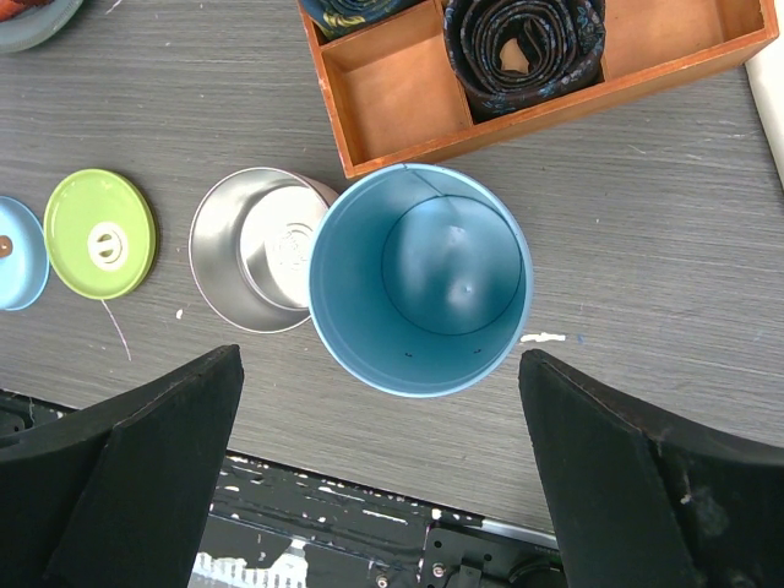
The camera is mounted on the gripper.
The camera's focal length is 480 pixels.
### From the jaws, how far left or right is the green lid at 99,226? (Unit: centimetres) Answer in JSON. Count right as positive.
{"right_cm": -25.2}

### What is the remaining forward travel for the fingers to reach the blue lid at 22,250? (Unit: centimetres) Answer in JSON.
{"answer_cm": 23.1}

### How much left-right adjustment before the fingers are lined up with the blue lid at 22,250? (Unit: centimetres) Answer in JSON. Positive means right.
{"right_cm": -33.0}

